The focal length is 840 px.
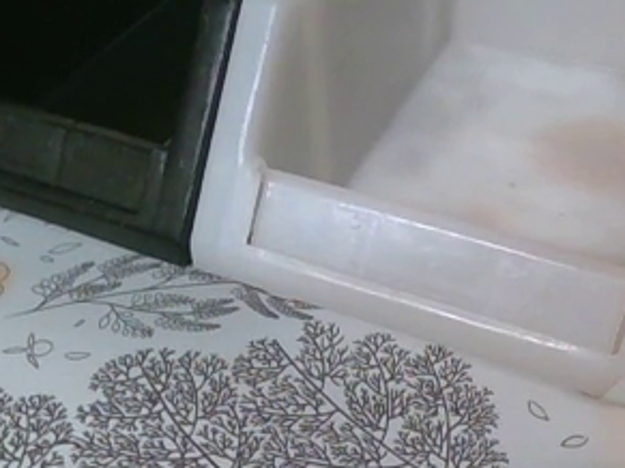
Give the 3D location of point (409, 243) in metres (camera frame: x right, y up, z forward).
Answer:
(0.023, -0.002, 0.196)

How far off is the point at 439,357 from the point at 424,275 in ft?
0.116

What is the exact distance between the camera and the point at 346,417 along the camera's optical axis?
8.18 inches

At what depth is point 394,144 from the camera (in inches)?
11.48

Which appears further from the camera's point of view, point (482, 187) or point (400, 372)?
point (482, 187)

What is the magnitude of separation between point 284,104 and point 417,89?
11.2 centimetres

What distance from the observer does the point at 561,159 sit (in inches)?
11.03

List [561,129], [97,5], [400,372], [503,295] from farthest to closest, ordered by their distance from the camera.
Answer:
1. [97,5]
2. [561,129]
3. [400,372]
4. [503,295]

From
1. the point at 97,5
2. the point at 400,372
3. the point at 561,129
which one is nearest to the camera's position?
the point at 400,372

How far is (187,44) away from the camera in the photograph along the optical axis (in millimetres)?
344

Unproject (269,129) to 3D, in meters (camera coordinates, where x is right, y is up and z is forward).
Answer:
(-0.010, 0.025, 0.211)

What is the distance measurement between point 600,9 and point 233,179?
17.2cm

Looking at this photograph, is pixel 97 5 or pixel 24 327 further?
pixel 97 5

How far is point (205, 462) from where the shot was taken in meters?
0.201

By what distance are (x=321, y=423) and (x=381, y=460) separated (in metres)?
0.019

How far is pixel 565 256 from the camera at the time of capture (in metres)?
0.185

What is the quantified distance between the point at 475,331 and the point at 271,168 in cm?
6.6

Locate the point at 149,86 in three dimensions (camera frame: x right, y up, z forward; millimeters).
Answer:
(-60, 54, 322)

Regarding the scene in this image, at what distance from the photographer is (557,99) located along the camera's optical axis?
1.005ft

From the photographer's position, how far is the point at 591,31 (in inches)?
12.34

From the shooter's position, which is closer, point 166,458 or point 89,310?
point 166,458

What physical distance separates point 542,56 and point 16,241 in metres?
0.204

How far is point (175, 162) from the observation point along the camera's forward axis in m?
0.213
